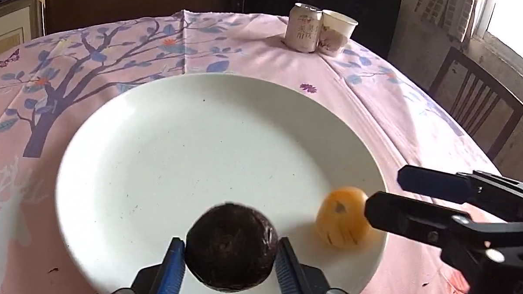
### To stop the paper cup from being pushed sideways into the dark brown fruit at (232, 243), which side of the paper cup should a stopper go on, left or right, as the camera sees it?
Left.

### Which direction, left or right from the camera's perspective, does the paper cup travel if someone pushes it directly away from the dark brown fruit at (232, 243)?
Right.

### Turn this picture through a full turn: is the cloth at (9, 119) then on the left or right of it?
Left.

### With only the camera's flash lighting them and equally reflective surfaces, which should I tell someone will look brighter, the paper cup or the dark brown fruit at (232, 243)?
The dark brown fruit.

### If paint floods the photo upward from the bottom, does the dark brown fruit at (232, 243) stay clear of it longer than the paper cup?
No.

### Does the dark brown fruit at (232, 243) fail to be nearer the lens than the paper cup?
No.

